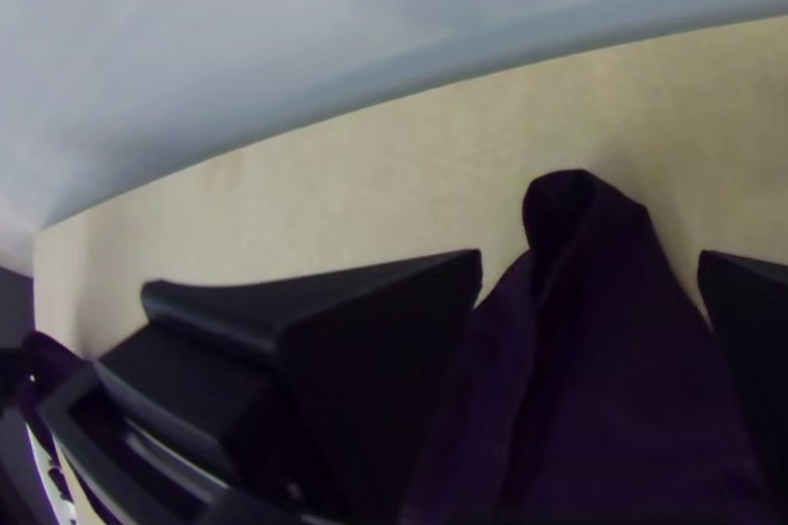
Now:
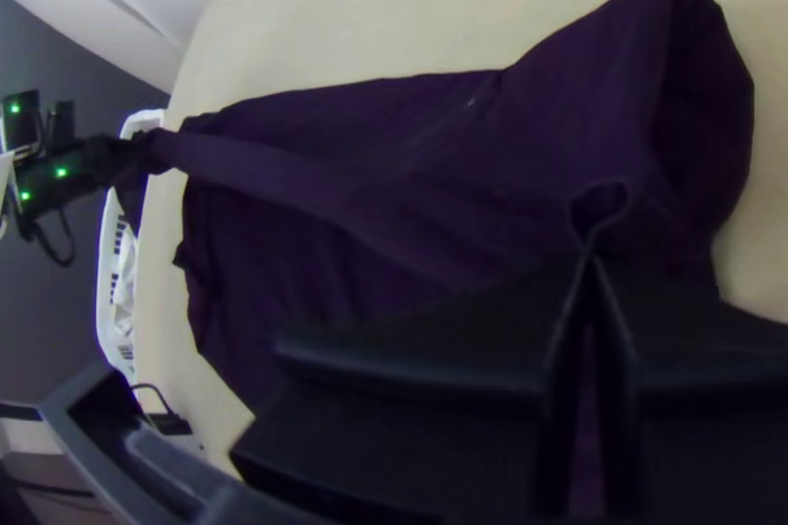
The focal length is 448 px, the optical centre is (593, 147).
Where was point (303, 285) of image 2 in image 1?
out of view
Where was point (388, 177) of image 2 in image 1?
out of view
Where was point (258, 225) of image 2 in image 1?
out of view
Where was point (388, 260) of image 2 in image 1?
out of view
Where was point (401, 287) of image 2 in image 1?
out of view
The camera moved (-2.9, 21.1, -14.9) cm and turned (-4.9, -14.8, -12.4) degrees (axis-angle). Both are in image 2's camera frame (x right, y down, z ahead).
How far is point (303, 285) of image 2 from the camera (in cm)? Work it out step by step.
Same point in image 1: out of view, so can't triangulate
Depth ≈ 27.8 cm
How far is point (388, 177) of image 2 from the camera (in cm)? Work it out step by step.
Same point in image 1: out of view, so can't triangulate
Depth ≈ 27.0 cm
